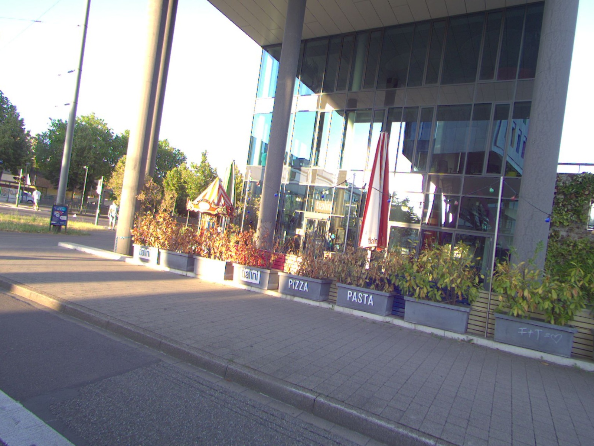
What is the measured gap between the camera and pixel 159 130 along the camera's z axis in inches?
548

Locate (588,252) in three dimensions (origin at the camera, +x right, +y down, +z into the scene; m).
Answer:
(12.82, 1.24, 15.85)

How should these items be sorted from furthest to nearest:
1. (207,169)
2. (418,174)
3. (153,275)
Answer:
1. (207,169)
2. (418,174)
3. (153,275)

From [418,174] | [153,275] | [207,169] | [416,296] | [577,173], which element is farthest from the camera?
[207,169]

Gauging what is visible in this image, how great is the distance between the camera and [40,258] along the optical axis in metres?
9.04

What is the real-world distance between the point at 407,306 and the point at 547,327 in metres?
2.20

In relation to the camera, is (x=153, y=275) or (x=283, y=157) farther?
(x=283, y=157)

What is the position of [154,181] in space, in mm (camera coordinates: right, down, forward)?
(-4889, -1379, 12717)

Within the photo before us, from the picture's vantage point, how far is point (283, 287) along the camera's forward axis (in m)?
7.47

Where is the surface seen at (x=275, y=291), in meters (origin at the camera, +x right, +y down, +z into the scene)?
(-0.46, 1.40, 7.79)

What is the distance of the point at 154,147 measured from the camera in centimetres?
1380

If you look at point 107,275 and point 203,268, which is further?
point 203,268

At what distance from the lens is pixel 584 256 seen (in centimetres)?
1574

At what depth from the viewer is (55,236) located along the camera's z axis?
15.8 m

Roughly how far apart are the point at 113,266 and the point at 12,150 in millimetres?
55885

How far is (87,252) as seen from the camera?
11.2 m

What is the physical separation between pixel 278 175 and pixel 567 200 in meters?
13.6

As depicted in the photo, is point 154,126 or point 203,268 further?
point 154,126

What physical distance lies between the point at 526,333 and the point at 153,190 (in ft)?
35.9

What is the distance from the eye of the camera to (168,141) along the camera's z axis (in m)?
77.3

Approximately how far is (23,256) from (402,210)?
2828 inches

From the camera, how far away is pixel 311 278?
7.14 meters

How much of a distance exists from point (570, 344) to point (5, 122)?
64.7 metres
